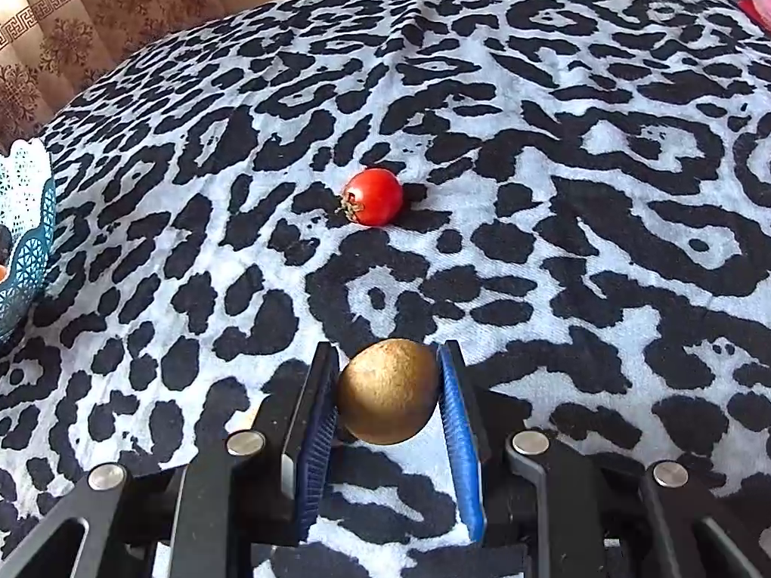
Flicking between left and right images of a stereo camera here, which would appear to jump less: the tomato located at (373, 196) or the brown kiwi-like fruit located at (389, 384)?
The tomato

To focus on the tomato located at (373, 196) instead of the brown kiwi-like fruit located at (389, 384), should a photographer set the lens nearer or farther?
Farther

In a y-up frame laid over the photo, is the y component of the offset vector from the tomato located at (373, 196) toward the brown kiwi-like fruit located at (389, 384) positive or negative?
Negative

